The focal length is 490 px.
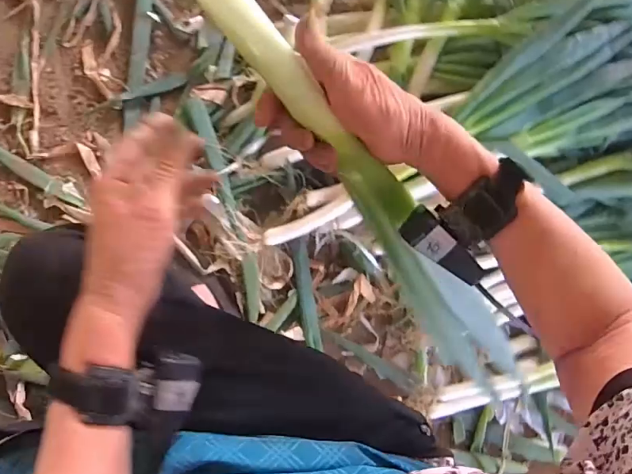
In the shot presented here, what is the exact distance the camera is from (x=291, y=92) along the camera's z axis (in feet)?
1.05

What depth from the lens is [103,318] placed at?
27.3cm

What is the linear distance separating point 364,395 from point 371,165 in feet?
0.62

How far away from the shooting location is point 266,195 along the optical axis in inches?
31.70

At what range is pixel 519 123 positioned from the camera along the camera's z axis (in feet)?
2.36

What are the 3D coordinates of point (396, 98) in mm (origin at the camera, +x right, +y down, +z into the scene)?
(56, -92, 317)

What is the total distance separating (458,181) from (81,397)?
28.3cm

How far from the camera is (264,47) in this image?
0.30m

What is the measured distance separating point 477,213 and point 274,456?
0.22 meters

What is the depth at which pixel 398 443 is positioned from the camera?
38.2 cm

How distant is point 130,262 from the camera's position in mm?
283

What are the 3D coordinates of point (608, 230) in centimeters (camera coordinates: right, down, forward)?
(57.5, -2.5, 82.9)

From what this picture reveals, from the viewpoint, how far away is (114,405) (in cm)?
26.4

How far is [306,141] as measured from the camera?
34.1 centimetres

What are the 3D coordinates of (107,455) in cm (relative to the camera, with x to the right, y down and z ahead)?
(-12.4, 13.4, 25.7)

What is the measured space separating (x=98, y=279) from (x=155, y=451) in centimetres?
12.6
